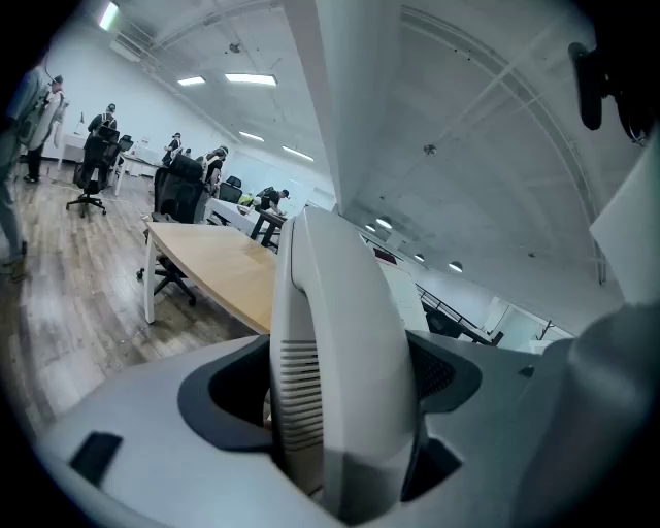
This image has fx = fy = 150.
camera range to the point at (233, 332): 1.129 m
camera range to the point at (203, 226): 0.951 m
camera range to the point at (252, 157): 4.909 m
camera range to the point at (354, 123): 1.624 m
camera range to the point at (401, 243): 6.521 m
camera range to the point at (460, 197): 2.796 m
